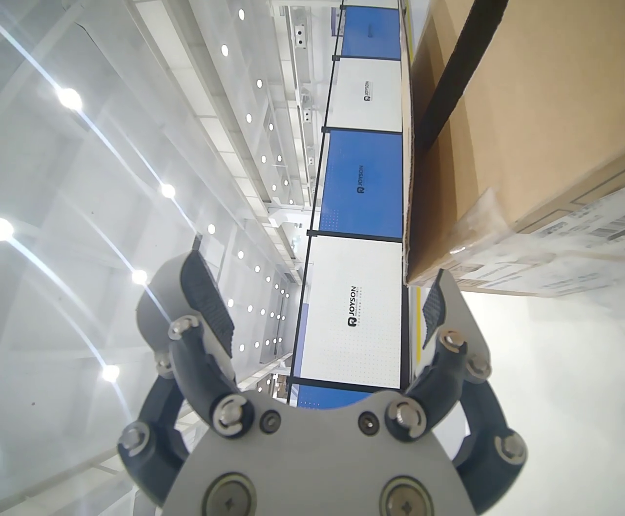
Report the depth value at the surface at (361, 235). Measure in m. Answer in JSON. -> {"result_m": 2.53}
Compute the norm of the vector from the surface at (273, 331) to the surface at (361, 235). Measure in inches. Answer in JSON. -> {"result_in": 392}
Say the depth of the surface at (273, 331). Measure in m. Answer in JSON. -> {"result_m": 11.32}
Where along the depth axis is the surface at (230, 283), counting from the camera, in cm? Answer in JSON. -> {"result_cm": 1018}
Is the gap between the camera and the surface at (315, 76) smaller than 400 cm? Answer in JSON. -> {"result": false}
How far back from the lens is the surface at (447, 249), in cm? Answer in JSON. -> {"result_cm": 17}
